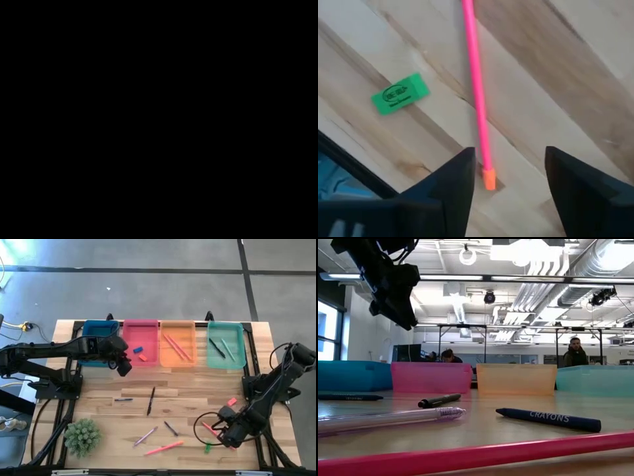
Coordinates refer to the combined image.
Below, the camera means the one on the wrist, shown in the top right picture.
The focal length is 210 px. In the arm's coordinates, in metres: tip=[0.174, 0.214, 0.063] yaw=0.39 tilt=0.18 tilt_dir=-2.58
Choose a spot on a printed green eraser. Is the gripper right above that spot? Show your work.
Printed green eraser: pixel (399, 93)
Where the gripper would land: (521, 108)
Offset right in the image ≈ -0.102 m
Offset up in the image ≈ 0.010 m
Image right, in the arm's axes = (cos(yaw), sin(yaw)) = (cos(0.39), sin(0.39)) = (0.925, 0.380)
Image up, in the arm's axes = (-sin(yaw), cos(yaw)) = (-0.380, 0.925)
Move = offset right × image right + offset up × image up = -0.102 × (0.925, 0.380) + 0.010 × (-0.380, 0.925) = (-0.098, -0.030) m
Goal = tip + move = (0.174, 0.214) + (-0.098, -0.030) = (0.076, 0.184) m
Length of the move = √((-0.098)² + (-0.030)²) = 0.102 m
Lined up (within 0.02 m)? 0.102 ≥ 0.02, so no
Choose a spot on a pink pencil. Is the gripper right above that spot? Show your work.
Pink pencil: pixel (474, 79)
Where the gripper would land: (521, 108)
Offset right in the image ≈ -0.038 m
Offset up in the image ≈ 0.023 m
Image right, in the arm's axes = (cos(yaw), sin(yaw)) = (cos(0.39), sin(0.39)) = (0.925, 0.380)
Image up, in the arm's axes = (-sin(yaw), cos(yaw)) = (-0.380, 0.925)
Move = offset right × image right + offset up × image up = -0.038 × (0.925, 0.380) + 0.023 × (-0.380, 0.925) = (-0.044, 0.007) m
Goal = tip + move = (0.174, 0.214) + (-0.044, 0.007) = (0.130, 0.221) m
Length of the move = √((-0.044)² + 0.007²) = 0.045 m
Lined up (within 0.02 m)? 0.045 ≥ 0.02, so no
